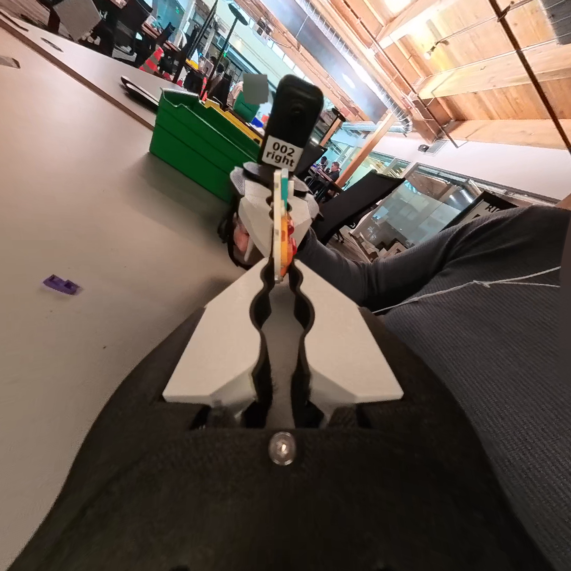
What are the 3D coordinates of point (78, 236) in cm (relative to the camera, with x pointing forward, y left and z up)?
(20.5, 17.7, 4.2)

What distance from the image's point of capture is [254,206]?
7.31 inches

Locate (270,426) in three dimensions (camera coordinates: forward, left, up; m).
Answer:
(0.189, 0.012, -0.111)

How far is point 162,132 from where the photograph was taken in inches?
16.11

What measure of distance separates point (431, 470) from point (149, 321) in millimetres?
197

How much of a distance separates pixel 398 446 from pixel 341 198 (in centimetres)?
145.6

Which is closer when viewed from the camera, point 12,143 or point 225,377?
point 225,377

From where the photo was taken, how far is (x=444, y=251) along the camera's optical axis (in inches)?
13.47

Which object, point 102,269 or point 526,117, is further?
point 526,117

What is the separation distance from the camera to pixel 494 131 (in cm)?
424.4

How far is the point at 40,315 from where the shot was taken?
0.146 metres

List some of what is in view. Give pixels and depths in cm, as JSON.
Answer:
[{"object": "grey table", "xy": [92, 216], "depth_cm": 23.3}, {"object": "small purple brick", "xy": [60, 285], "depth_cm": 16.3}, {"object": "thin brick assembly", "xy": [280, 235], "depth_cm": 12.4}]

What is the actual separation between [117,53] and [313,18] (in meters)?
3.376

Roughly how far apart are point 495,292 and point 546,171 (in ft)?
15.839

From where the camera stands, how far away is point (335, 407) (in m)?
0.068

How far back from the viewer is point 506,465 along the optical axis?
0.542 feet

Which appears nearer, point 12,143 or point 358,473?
point 358,473

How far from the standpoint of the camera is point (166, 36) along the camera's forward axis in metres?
3.863
